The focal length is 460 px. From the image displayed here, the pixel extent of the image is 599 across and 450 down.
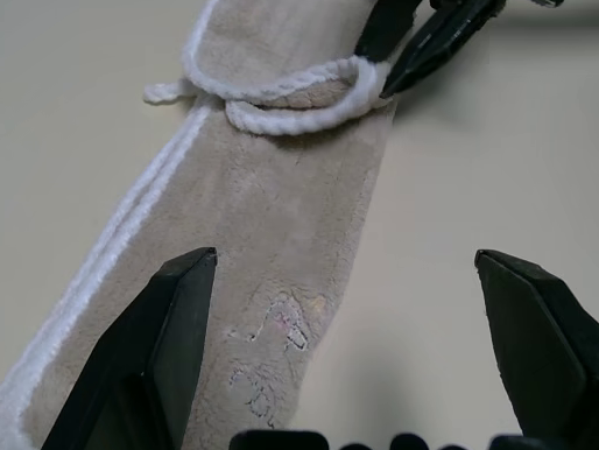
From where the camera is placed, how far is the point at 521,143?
0.261m

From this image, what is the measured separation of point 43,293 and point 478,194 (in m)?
0.217

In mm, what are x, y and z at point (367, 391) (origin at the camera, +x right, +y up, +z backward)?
(27, -65, -179)

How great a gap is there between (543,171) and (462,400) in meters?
0.139

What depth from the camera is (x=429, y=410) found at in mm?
174

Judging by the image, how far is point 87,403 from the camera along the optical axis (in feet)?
0.222

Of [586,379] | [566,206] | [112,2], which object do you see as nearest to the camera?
[586,379]

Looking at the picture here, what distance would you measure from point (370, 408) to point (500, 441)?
12.1 cm

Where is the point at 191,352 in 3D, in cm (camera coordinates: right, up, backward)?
(-2.3, -2.7, -9.8)

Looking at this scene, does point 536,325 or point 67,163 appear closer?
point 536,325

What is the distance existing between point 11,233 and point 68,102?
9.4cm

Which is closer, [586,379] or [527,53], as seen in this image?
[586,379]

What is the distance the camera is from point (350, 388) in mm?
180

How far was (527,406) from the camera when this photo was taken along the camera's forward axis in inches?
3.52

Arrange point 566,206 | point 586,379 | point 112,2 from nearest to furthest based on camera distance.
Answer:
point 586,379
point 566,206
point 112,2

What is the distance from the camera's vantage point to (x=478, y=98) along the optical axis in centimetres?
28.7

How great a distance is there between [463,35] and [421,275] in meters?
0.124

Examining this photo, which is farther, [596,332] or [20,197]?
[20,197]

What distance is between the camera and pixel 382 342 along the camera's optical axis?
191 mm

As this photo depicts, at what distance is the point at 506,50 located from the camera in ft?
1.042

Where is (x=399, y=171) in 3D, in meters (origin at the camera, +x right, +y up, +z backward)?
(0.054, 0.029, -0.249)

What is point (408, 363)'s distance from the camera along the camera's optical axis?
185 millimetres
